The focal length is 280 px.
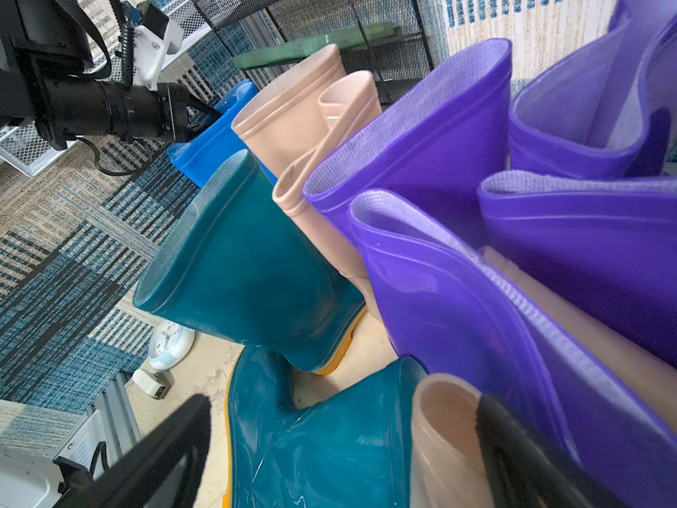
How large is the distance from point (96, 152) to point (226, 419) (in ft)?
1.593

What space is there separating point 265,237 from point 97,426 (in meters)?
0.611

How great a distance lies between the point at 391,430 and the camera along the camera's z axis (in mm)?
211

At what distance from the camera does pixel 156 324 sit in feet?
2.267

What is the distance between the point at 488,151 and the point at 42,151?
59.6cm

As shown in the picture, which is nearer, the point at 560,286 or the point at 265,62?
the point at 560,286

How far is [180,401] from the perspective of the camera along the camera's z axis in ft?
1.729

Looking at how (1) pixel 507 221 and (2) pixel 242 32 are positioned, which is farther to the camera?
(2) pixel 242 32

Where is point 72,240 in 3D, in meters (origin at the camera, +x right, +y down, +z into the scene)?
(-0.498, -0.023, 0.544)

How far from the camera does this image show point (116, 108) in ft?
1.085

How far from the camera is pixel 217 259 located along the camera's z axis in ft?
0.858

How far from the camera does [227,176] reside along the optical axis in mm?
272

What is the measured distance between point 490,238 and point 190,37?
625mm

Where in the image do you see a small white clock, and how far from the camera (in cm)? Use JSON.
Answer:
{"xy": [169, 345], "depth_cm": 56.7}

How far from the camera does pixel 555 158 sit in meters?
0.130

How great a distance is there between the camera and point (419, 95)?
0.660ft

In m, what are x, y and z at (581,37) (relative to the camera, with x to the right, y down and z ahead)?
(0.303, -0.251, 0.345)

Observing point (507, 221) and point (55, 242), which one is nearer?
point (507, 221)
